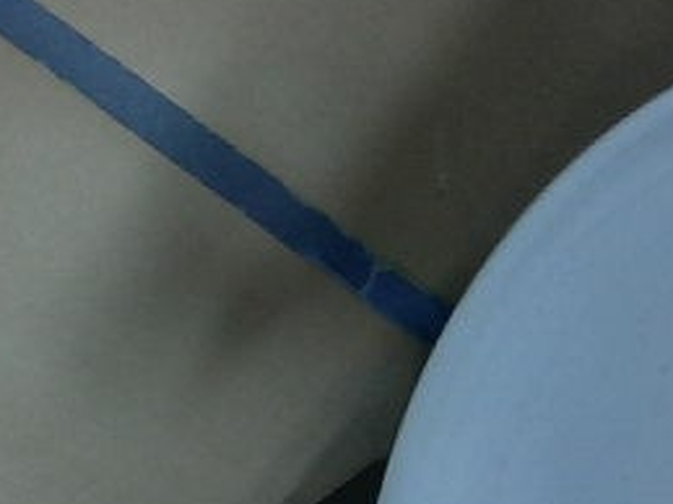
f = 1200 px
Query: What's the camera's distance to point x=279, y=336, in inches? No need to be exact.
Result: 10 inches
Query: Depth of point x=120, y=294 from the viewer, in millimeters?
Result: 243 millimeters
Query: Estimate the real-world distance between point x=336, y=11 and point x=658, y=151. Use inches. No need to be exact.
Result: 3 inches
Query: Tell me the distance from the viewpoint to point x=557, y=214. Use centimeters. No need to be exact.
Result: 19 centimeters
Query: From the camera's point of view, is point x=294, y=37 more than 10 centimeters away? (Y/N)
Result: Y
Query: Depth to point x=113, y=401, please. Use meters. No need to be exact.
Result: 0.25 meters
